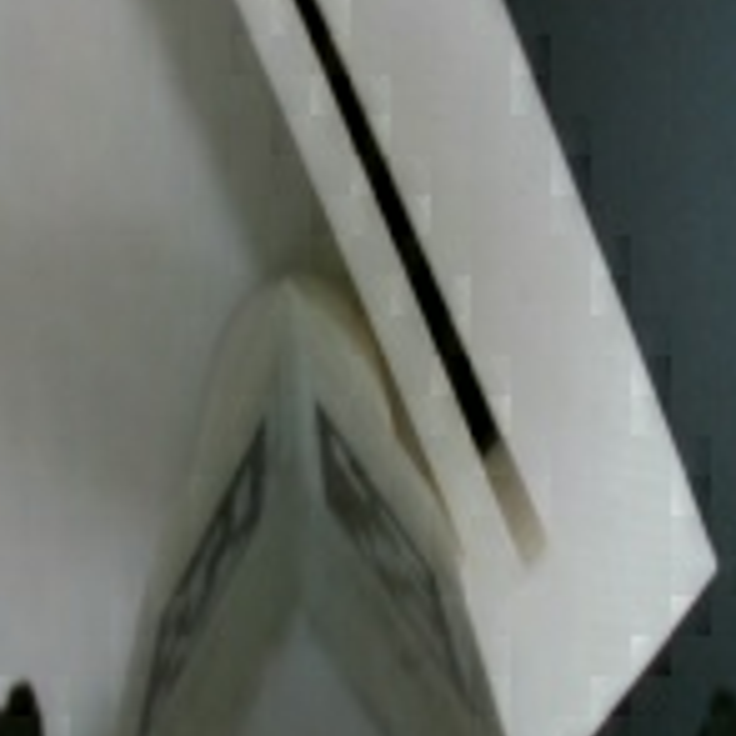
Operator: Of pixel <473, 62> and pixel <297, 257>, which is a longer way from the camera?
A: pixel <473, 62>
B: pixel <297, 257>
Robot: B
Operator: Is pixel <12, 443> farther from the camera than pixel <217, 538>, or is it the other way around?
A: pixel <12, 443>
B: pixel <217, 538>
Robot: A
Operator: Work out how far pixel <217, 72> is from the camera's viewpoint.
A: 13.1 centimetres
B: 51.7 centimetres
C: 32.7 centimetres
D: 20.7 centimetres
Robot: A
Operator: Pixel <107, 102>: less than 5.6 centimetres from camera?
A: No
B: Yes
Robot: A
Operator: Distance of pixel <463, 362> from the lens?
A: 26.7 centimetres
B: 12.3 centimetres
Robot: B
